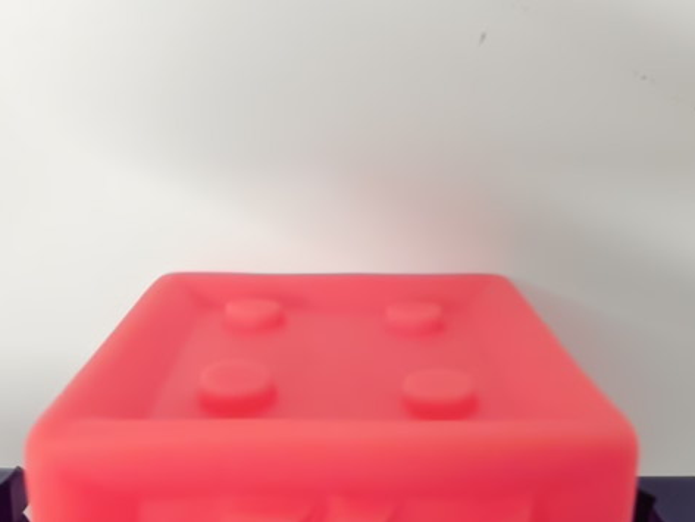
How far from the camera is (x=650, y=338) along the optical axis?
0.116 metres

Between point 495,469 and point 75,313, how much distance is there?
0.240 ft

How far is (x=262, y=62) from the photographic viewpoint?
106 millimetres

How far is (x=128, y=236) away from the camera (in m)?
0.111

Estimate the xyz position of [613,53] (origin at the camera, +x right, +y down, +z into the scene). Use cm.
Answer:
(3.7, -2.9, 10.6)

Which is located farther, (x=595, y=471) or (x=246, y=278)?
(x=246, y=278)

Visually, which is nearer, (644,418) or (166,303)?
(166,303)

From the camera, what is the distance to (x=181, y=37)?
10.5cm

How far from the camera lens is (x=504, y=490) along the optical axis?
0.221 feet

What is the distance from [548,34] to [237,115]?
0.045 meters

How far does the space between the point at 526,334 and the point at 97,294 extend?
6.4cm

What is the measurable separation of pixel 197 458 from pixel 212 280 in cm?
4.6

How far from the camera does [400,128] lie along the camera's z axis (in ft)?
0.354

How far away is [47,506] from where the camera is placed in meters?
0.066

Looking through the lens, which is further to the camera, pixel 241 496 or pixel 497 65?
pixel 497 65

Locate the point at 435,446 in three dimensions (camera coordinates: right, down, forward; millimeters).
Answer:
(8, 17, 67)

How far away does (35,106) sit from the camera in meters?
0.107

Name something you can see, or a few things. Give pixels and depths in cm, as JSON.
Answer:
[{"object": "red cube", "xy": [326, 383], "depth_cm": 7.9}]
